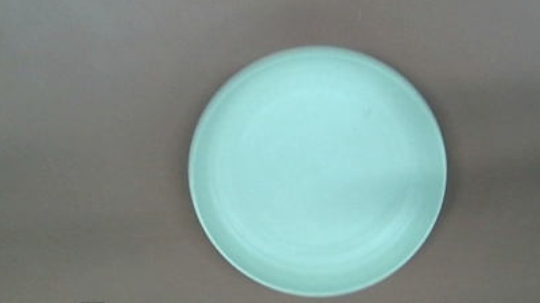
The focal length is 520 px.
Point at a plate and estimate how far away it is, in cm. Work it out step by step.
Position in the image: (318, 152)
Edge pixels: (189, 171), (446, 171)
Span in pixels = 446 − 189 = 257 px
True span ≈ 23.2 cm
Distance = focal length × true span ÷ span in pixels = 520 × 23.2 ÷ 257 = 46.9 cm
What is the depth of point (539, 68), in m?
0.465
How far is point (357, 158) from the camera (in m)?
0.480
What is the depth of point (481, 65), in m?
0.466
